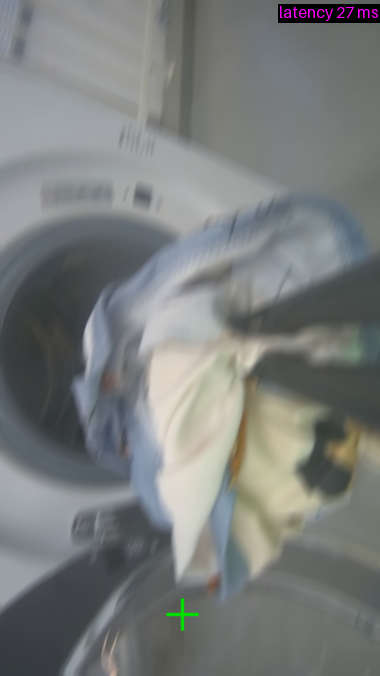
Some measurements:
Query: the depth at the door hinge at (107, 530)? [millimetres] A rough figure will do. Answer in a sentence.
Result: The distance between the lens and the door hinge at (107, 530) is 264 millimetres.
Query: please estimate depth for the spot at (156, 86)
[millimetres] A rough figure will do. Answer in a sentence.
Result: From where the picture was taken, the spot at (156, 86) is about 1368 millimetres away.
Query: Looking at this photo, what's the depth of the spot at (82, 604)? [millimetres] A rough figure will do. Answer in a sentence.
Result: Looking through the camera, the spot at (82, 604) is about 187 millimetres away.
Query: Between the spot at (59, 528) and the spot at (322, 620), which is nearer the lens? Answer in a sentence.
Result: In the depth comparison of the spot at (322, 620) and the spot at (59, 528), the closer one is the spot at (322, 620).
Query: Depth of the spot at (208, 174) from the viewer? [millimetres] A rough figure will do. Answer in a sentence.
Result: The distance between the lens and the spot at (208, 174) is 377 millimetres.
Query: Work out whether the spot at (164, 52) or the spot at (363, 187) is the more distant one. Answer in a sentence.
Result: For the spot at (164, 52) versus the spot at (363, 187), the deeper object is the spot at (164, 52).
